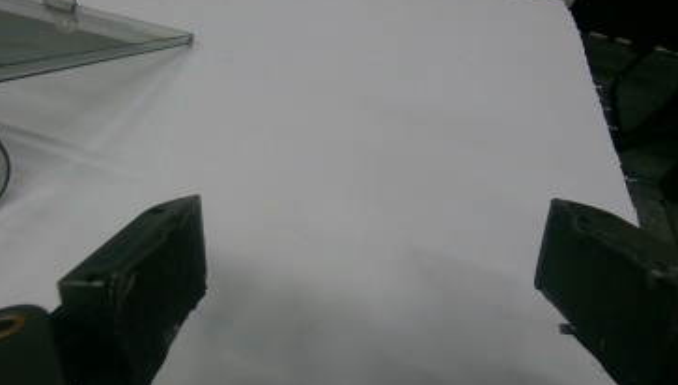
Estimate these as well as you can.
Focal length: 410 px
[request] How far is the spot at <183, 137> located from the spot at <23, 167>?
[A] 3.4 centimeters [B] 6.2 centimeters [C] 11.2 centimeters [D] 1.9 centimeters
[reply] [B] 6.2 centimeters
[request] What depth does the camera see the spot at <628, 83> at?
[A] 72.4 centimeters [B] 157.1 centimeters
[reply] [B] 157.1 centimeters
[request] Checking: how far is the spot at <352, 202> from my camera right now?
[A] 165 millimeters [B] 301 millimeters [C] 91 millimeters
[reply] [A] 165 millimeters
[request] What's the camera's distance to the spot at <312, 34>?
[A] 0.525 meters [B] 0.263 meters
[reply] [B] 0.263 meters
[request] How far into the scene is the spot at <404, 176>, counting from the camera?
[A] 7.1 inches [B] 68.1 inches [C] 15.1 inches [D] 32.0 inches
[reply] [A] 7.1 inches
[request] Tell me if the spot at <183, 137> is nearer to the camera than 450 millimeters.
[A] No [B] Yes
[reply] [B] Yes
